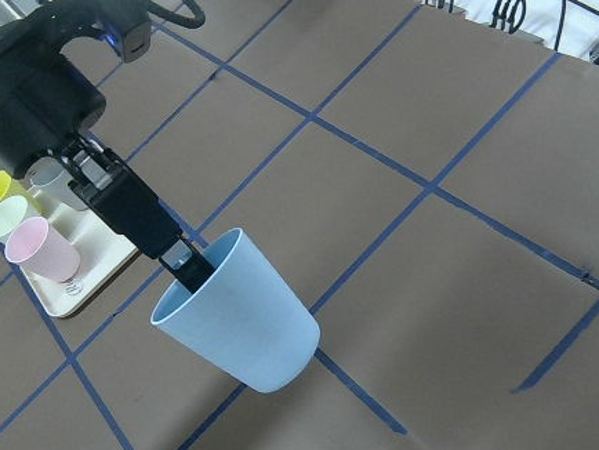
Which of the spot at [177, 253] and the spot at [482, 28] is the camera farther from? The spot at [482, 28].
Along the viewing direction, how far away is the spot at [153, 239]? About 402 millimeters.
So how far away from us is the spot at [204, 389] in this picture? About 759 millimeters.
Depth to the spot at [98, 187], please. About 374 millimeters.
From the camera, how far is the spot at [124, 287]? About 912 millimeters.
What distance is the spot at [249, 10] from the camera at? About 1151 millimeters.
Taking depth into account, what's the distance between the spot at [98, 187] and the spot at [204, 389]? About 443 millimeters.
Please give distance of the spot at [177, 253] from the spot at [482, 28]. About 634 millimeters.
